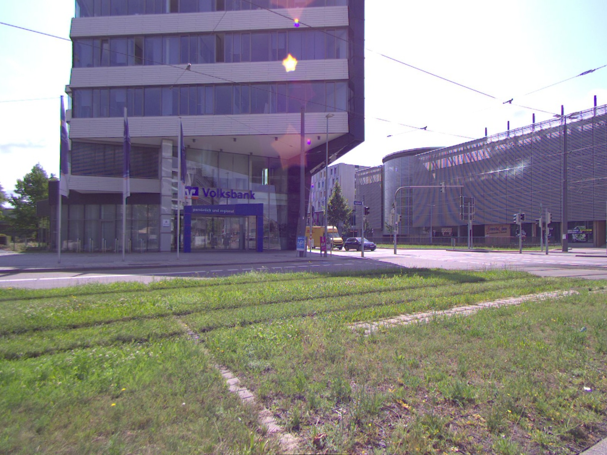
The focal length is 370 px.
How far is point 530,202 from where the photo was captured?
72.3 m

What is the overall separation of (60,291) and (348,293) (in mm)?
6682

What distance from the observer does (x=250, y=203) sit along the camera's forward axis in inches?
1226

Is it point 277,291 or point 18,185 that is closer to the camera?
point 277,291

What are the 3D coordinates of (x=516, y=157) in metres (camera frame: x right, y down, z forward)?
(43.57, -13.85, 75.18)

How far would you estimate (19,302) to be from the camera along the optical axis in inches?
295

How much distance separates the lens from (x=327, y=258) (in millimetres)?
20708

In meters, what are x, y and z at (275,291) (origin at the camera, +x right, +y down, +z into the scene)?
(-0.63, 1.37, 8.36)

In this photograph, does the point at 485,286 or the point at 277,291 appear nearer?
the point at 277,291

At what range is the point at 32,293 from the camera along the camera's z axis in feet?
28.1

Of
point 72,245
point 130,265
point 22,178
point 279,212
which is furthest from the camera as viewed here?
point 22,178

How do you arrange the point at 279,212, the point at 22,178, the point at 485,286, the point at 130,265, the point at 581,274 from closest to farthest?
the point at 485,286 → the point at 581,274 → the point at 130,265 → the point at 279,212 → the point at 22,178

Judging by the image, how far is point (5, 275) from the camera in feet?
41.0

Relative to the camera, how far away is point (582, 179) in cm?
6388

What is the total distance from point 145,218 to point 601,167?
7083cm

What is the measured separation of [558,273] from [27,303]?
1474cm

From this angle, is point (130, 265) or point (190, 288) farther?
point (130, 265)

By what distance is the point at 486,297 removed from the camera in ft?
26.4

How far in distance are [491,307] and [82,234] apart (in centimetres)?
3261

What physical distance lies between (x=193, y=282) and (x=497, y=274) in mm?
9772

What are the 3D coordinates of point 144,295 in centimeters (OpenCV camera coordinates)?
(-320, 131, 763)

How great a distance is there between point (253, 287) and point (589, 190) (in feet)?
246

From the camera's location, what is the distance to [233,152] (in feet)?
110
